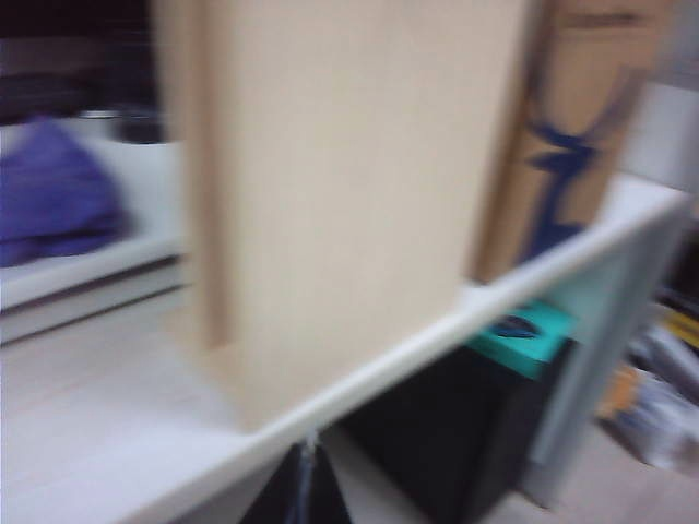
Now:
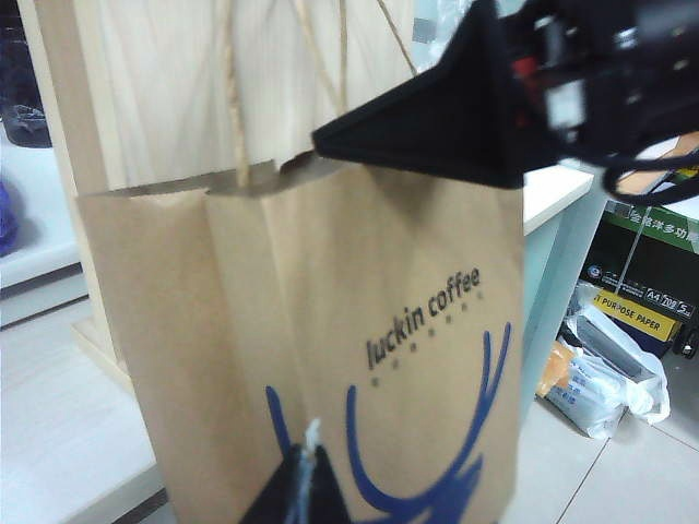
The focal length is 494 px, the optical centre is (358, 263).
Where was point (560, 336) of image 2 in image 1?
[628, 358]
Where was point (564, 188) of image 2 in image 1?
[642, 205]
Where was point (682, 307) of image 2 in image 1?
out of view
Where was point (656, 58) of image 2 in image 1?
out of view
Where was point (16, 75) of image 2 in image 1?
[122, 72]
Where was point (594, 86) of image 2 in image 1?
moved
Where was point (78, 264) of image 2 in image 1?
[174, 255]
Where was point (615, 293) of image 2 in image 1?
[688, 316]
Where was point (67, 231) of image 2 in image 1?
[166, 223]
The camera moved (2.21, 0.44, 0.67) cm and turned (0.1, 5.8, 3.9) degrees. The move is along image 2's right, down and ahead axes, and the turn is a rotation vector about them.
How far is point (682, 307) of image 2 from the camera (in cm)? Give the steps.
Match in image 1: out of view, so can't triangulate
Depth ≈ 112.7 cm
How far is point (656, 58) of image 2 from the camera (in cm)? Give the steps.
Match in image 1: out of view, so can't triangulate
Depth ≈ 14.8 cm
